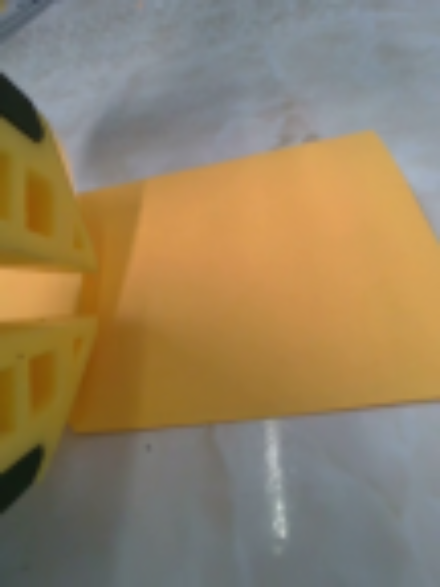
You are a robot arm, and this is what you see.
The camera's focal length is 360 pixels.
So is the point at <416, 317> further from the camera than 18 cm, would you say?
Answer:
Nope.
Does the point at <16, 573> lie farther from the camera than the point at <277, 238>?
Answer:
Nope.
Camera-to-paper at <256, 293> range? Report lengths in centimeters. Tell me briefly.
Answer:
Around 9.9 cm.
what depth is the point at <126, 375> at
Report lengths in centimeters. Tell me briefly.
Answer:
I'd say 9.0 cm.
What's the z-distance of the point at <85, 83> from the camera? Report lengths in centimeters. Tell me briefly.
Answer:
24.3 cm.
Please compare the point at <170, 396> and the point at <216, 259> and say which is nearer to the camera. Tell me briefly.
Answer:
The closer one is the point at <170, 396>.
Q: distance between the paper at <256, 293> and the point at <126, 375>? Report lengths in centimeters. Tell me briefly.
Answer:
Straight line: 4.0 cm.
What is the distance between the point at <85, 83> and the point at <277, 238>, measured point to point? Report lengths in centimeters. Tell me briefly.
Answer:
Looks like 21.1 cm.
